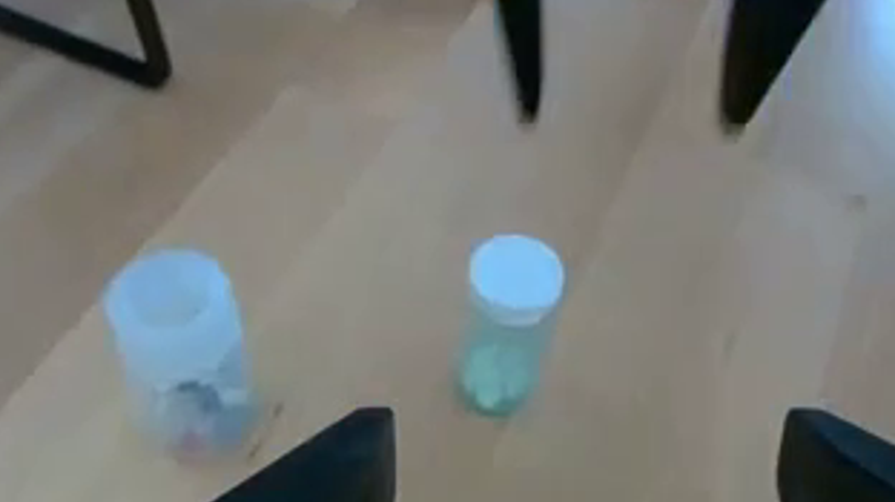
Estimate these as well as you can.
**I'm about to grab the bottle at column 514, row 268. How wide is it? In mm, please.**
24 millimetres

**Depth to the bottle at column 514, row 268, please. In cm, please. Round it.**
26 centimetres

